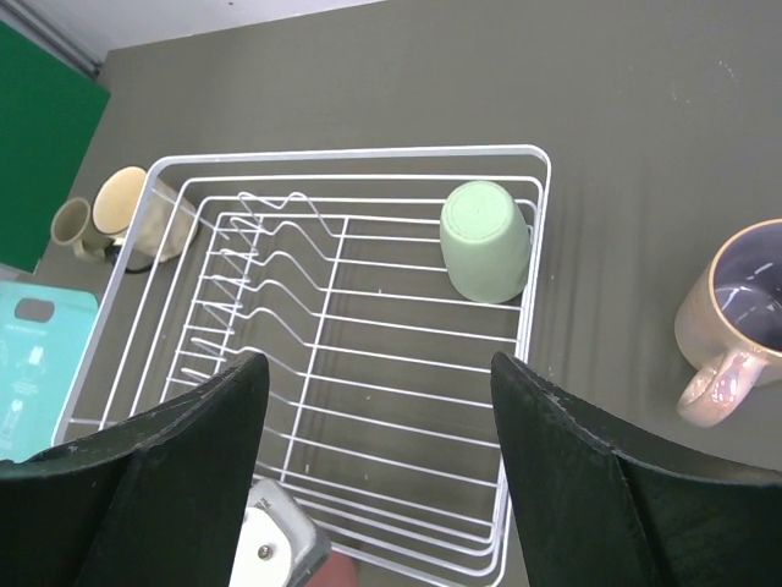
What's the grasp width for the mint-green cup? 0.069 metres
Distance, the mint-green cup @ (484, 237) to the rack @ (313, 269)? 0.236 metres
